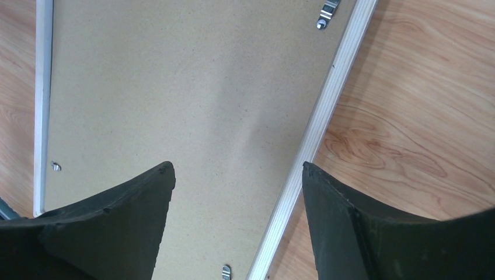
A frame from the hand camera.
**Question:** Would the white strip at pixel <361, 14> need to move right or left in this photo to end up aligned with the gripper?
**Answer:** Left

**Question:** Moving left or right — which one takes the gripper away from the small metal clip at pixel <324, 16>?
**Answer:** Left

